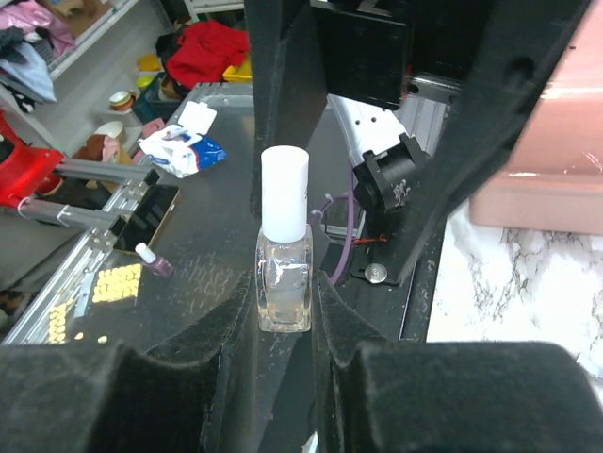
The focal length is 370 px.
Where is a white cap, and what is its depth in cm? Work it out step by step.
Pixel: (284, 162)
Opposite edges: (285, 145), (285, 243)
Size in pixels = 243 - 145 = 98 px
True size ~ 3.3 cm
Depth = focal length * true size / size in pixels = 370 * 3.3 / 98 = 12.5 cm
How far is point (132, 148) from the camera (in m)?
2.008
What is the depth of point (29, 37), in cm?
162.0
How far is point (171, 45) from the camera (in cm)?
205.8
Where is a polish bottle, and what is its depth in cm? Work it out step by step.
Pixel: (284, 250)
Opposite edges: (257, 239), (311, 239)
Size in pixels = 311 - 257 = 54 px
True size ~ 2.0 cm
Depth = focal length * true size / size in pixels = 370 * 2.0 / 54 = 13.7 cm
